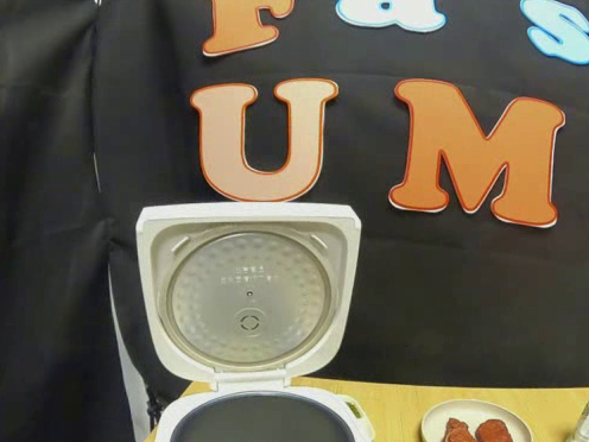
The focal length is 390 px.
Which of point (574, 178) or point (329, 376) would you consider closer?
point (574, 178)

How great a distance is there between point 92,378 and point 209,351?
0.655 m

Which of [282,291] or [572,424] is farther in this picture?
[572,424]

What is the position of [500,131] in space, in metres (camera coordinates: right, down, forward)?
(0.399, -0.223, 0.660)

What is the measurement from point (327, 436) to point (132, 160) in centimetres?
85.5

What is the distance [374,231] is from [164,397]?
2.853ft

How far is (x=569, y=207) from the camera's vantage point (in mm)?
624

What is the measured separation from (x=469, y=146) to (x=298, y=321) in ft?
1.704

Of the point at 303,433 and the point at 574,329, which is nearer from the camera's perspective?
the point at 303,433

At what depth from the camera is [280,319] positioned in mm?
435

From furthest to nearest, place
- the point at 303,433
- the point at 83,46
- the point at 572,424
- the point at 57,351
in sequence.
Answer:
1. the point at 83,46
2. the point at 57,351
3. the point at 572,424
4. the point at 303,433

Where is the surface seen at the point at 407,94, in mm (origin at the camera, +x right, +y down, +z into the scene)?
(222, -299, 708)

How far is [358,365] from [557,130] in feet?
2.412

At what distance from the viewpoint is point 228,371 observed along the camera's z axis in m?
0.445

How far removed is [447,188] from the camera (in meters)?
0.705

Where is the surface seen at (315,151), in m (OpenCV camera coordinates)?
(0.043, -0.166, 0.782)

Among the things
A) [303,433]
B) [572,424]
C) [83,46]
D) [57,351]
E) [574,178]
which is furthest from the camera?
[83,46]

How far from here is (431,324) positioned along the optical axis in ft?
2.411

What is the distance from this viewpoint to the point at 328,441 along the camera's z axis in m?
0.373

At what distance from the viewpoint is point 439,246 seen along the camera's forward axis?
721mm

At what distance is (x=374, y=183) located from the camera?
0.751 meters

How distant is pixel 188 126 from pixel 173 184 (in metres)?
0.171

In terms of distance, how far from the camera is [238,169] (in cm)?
84.8
